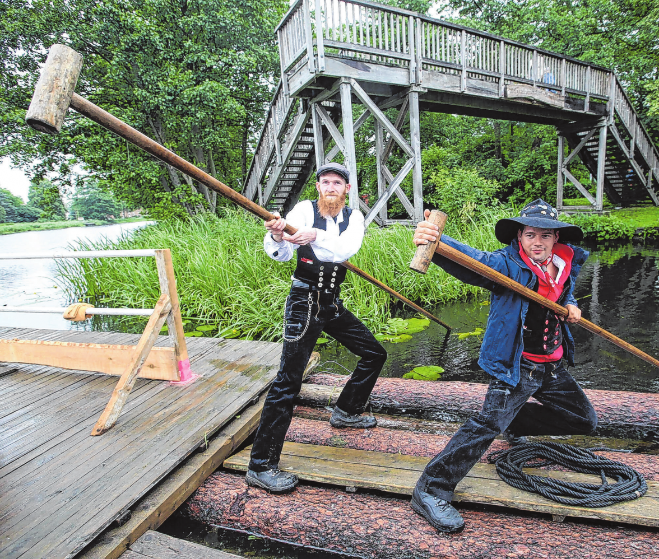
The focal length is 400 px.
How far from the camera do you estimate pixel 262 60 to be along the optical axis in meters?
13.3

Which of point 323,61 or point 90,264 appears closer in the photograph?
point 323,61

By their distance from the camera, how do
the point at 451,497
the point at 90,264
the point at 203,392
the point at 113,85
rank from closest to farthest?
the point at 451,497 < the point at 203,392 < the point at 90,264 < the point at 113,85

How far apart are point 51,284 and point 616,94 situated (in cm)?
1778

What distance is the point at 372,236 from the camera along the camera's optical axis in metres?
7.12

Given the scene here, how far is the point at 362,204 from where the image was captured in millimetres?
11133

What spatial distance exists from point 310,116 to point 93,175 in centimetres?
630

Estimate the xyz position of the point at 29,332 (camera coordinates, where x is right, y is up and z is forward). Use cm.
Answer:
(-370, -66, 496)

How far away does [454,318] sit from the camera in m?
6.02

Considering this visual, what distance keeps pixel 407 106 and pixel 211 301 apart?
6340 mm

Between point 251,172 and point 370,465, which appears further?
point 251,172

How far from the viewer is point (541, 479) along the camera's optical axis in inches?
81.0

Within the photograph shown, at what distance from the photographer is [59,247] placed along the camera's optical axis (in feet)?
54.6

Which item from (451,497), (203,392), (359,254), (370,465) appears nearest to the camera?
(451,497)

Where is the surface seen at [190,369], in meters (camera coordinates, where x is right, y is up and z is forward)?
(-1.22, -0.80, 3.55)

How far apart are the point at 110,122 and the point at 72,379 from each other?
2.82 m

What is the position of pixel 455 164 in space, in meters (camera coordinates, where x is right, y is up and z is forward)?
(4.61, 4.22, 14.78)

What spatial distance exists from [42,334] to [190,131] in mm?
8135

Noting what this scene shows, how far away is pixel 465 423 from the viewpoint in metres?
2.02

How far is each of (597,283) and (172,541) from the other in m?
8.35

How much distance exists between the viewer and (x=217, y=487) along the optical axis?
92.0 inches

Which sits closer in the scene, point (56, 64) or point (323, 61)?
point (56, 64)

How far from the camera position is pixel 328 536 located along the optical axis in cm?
195
